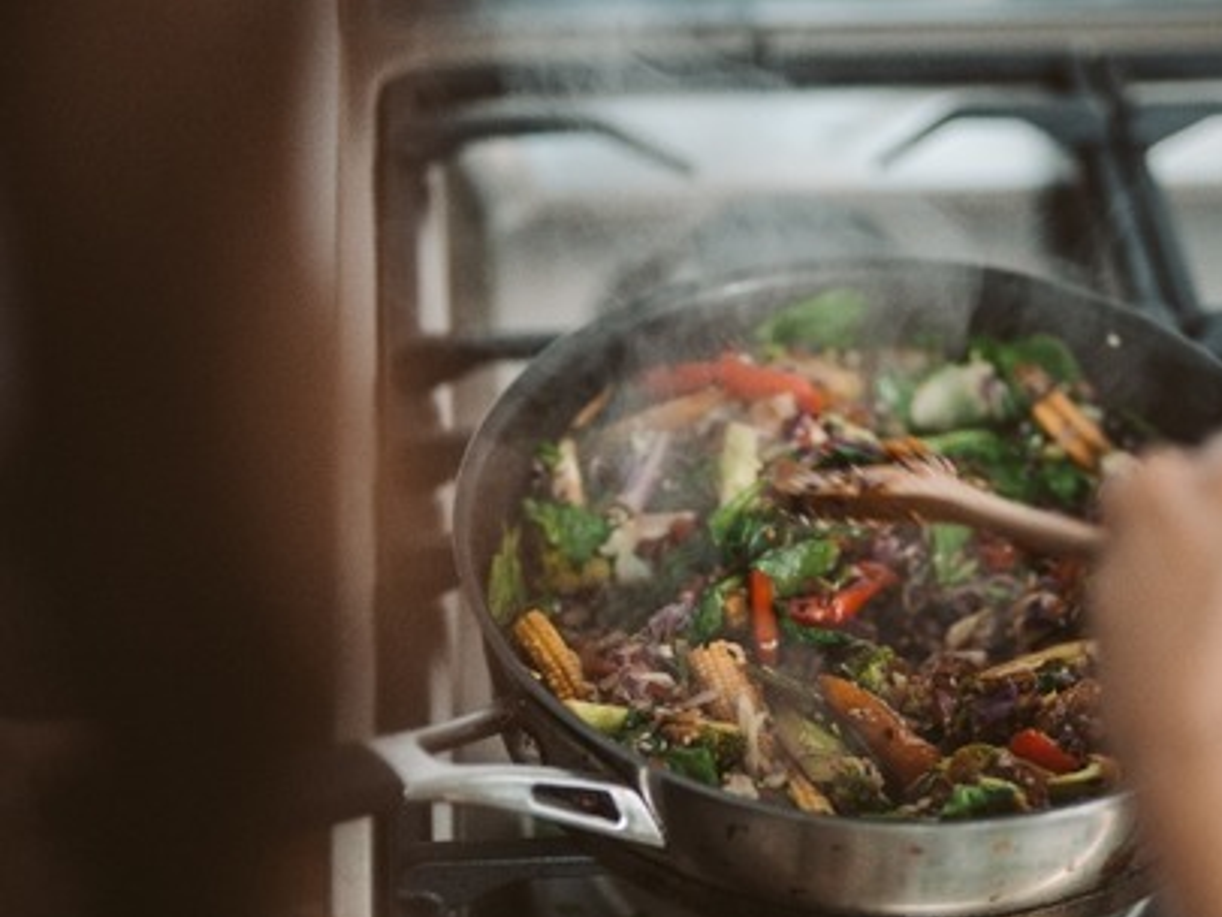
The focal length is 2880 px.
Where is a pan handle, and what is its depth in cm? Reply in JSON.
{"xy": [514, 782], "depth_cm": 87.0}
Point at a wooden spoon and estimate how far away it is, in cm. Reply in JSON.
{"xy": [930, 502], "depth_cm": 100.8}
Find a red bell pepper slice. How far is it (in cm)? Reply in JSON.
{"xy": [843, 598], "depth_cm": 100.8}
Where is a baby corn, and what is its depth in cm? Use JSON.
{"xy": [550, 656], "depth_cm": 97.2}
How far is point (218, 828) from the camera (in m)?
1.02
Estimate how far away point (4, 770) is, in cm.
102.0
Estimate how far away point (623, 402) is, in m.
1.06
